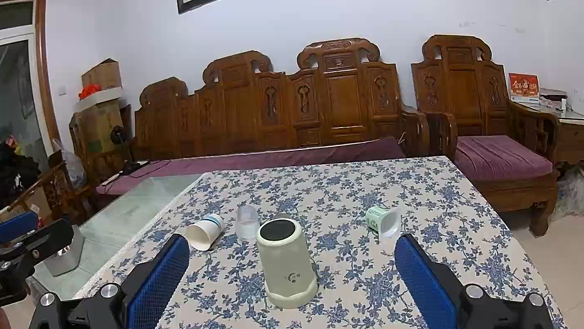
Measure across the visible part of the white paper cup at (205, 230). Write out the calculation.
Real size: about 6.3 cm
Opposite edges: (199, 220), (213, 244)
Size in the image = sqrt((213 - 199)^2 + (244 - 220)^2) = 28 px
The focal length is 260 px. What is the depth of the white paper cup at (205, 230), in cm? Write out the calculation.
Distance = focal length * real size / size in the image = 260 * 6.3 / 28 = 58.5 cm
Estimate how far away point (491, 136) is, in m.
1.201
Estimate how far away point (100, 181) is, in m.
1.531
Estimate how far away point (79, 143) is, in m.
1.642
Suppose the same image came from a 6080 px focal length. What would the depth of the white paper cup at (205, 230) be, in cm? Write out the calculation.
Distance = focal length * real size / size in the image = 6080 * 6.3 / 28 = 1368.0 cm
